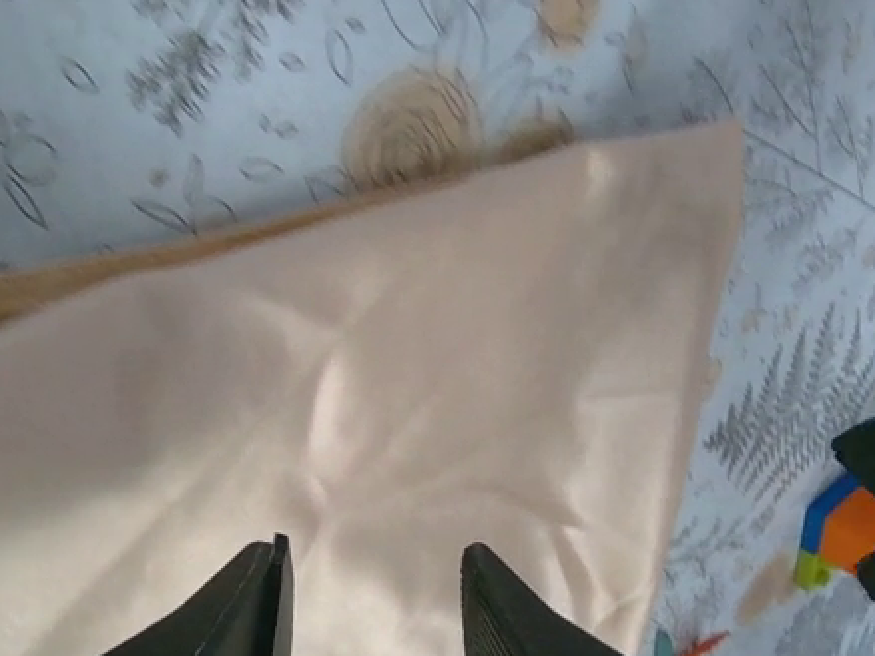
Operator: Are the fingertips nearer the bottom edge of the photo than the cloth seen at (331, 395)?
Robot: Yes.
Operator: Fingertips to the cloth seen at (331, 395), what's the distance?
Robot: Estimated at 5.9 centimeters.
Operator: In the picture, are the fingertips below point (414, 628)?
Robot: No.
